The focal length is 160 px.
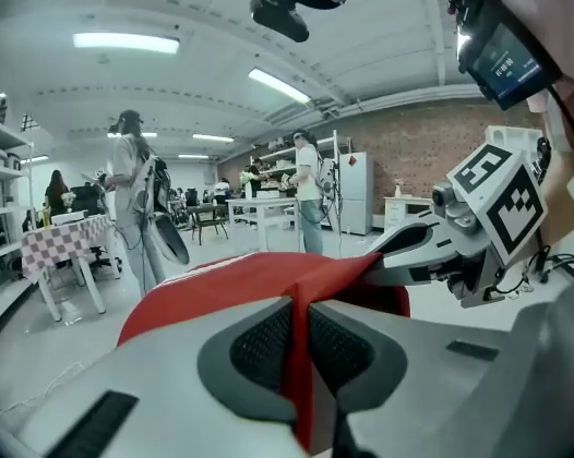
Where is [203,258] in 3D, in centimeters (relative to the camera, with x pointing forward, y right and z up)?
(242.4, -129.7, -48.1)

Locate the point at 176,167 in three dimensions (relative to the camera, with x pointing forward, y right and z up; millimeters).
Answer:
(5049, -4003, 2124)

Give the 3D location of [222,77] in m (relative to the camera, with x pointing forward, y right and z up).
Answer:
(2.113, -1.199, 2.627)

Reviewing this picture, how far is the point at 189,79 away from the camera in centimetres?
195.9

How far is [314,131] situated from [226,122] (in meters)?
2.483

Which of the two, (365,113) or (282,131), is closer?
(365,113)

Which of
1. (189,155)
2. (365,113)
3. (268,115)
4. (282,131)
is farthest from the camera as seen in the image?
(189,155)

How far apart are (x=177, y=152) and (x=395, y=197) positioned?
21.873 feet

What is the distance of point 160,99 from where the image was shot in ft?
7.093

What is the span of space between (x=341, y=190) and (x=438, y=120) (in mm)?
2345

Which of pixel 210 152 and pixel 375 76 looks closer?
pixel 375 76

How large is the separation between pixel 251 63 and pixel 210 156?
4133 mm

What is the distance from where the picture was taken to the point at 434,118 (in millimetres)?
1918

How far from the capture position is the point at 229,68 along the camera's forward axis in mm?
1883

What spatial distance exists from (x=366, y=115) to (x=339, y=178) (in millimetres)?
1586

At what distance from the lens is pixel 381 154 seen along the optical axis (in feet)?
9.353

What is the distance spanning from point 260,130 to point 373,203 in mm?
3899

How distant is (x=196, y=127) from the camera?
152.42 inches

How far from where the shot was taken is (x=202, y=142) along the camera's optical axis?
4801mm

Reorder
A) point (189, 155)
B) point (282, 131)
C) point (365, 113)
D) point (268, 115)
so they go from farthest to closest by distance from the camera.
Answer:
point (189, 155) → point (282, 131) → point (268, 115) → point (365, 113)

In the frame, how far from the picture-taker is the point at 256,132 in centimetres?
459.5

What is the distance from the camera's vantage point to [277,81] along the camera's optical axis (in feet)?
6.268

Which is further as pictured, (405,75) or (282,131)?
(282,131)
